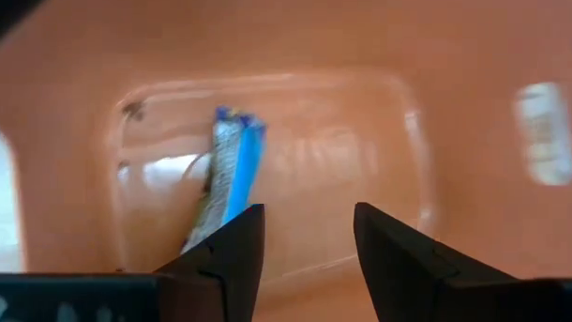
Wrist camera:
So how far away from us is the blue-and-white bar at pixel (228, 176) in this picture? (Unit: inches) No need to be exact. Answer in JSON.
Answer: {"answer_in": 8}
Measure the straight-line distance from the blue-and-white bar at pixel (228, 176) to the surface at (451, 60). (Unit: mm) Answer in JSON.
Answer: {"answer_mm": 184}
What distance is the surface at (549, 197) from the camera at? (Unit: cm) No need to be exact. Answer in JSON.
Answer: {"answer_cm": 18}
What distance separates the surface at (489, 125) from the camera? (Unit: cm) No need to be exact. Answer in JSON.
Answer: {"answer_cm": 22}
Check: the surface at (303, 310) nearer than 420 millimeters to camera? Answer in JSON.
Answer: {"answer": true}
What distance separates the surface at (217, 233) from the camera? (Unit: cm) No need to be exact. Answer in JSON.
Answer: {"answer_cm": 8}
